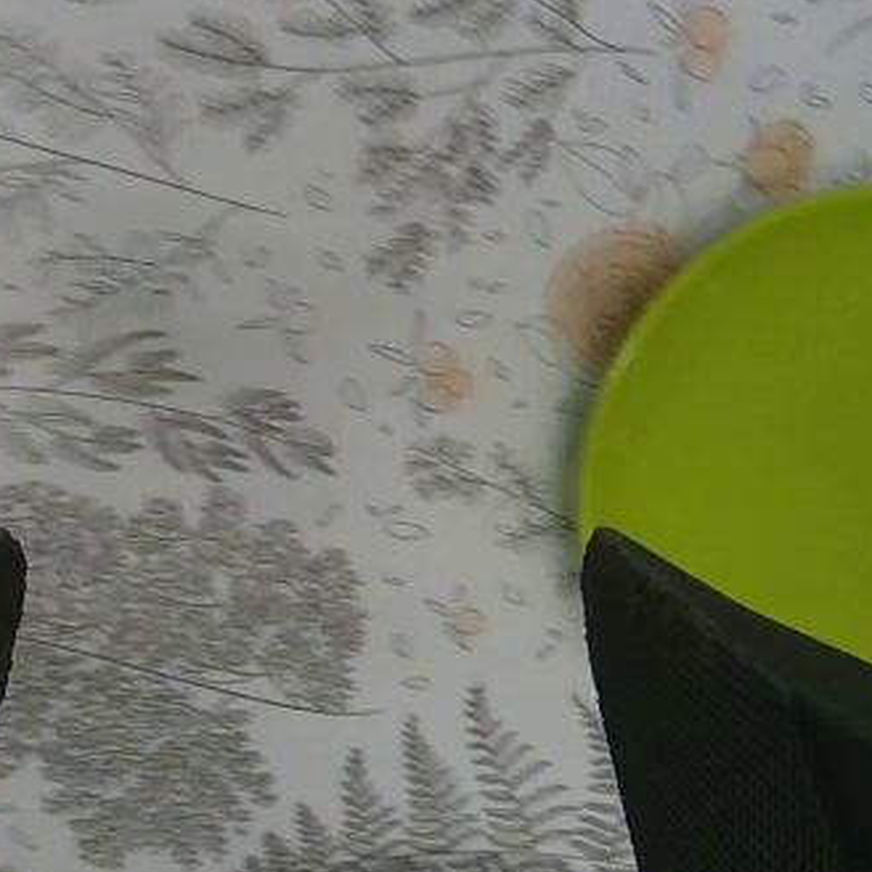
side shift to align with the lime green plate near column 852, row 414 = Right 14.7 centimeters.
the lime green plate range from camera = 27.8 centimeters.
